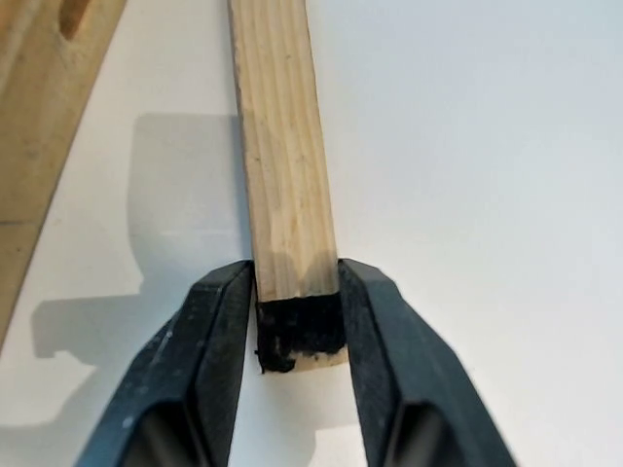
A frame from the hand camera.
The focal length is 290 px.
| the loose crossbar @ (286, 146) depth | 10 cm |
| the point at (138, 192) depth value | 11 cm |
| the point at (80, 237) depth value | 10 cm |
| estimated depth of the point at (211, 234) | 11 cm |
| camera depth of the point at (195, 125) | 11 cm |
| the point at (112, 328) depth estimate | 10 cm |
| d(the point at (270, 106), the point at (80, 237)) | 8 cm |
